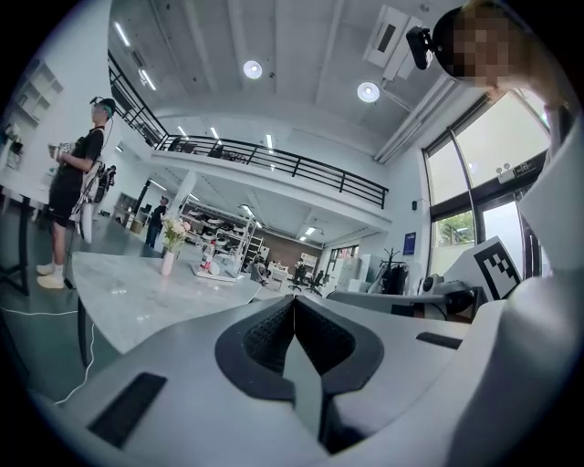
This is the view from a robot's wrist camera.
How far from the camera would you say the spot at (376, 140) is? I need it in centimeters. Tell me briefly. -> 362 centimetres, roughly.
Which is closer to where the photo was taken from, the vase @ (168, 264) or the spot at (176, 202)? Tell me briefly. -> The vase @ (168, 264) is the nearer one.
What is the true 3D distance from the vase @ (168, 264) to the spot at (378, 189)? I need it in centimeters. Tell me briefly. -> Approximately 450 centimetres.
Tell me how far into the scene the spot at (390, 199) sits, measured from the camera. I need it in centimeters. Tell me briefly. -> Its depth is about 328 centimetres.
